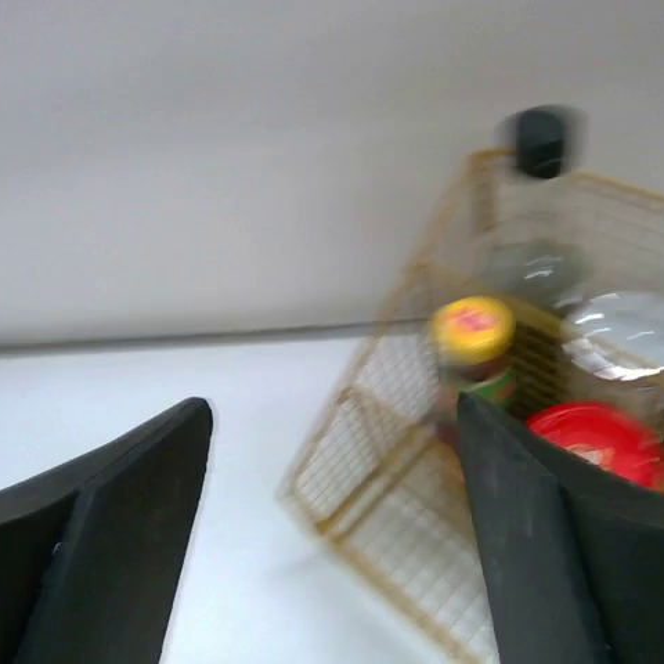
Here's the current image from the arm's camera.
Euclidean distance to the basket at (x=372, y=483) from fingertips: 13.1 inches
the yellow cap at (x=471, y=328) sideways distance from gripper: 2.4 inches to the right
TCP to the yellow cap at (x=471, y=328) along tool axis: 3.4 inches
